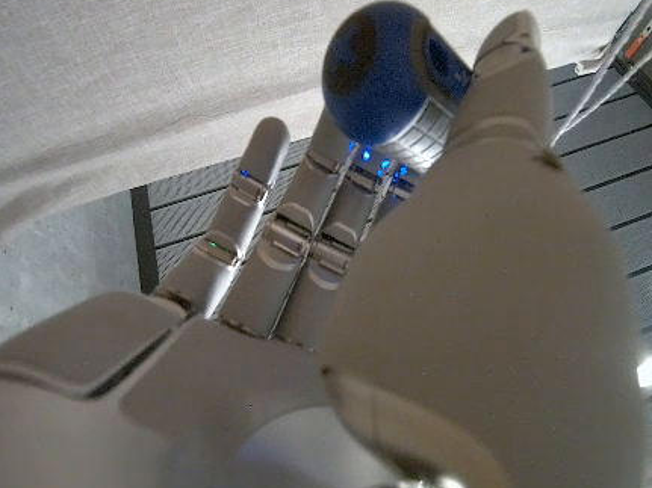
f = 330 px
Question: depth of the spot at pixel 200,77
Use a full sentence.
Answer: The camera sees the spot at pixel 200,77 at a depth of 57.9 centimetres.

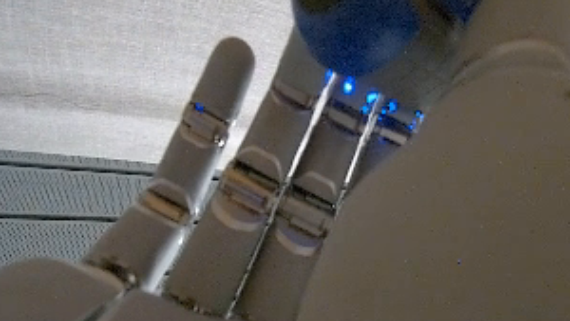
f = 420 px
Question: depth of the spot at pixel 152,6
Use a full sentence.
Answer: The camera sees the spot at pixel 152,6 at a depth of 57.4 centimetres.

